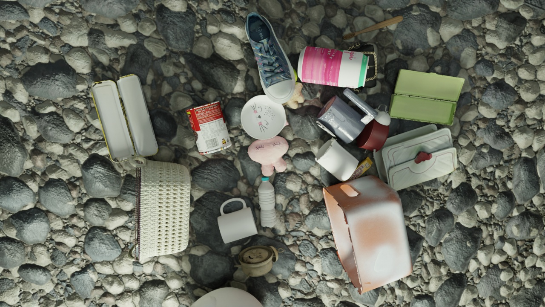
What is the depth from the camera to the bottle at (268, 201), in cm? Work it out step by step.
Opposite edges: (265, 176), (269, 227)
Actual span parallel to the image plane ≈ 13.9 cm
Span in the image = √((269 - 265)² + (227 - 176)²) = 51 px
Focal length ≈ 390 px
Depth = focal length × actual span / span in the image = 390 × 13.9 / 51 = 106.3 cm
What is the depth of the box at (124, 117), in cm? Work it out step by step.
Opposite edges: (120, 77), (143, 156)
Actual span parallel to the image plane ≈ 20.9 cm
Span in the image = √((143 - 120)² + (156 - 77)²) = 82 px
Depth = focal length × actual span / span in the image = 390 × 20.9 / 82 = 99.4 cm
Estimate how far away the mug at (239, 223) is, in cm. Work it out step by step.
Opposite edges: (229, 199), (241, 239)
Actual span parallel to the image plane ≈ 11.2 cm
Span in the image = √((241 - 229)² + (239 - 199)²) = 42 px
Depth = focal length × actual span / span in the image = 390 × 11.2 / 42 = 104.0 cm
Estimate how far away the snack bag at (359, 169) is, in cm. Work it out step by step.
Opposite edges: (348, 180), (370, 159)
Actual span parallel to the image plane ≈ 8.6 cm
Span in the image = √((370 - 348)² + (180 - 159)²) = 30 px
Depth = focal length × actual span / span in the image = 390 × 8.6 / 30 = 111.8 cm
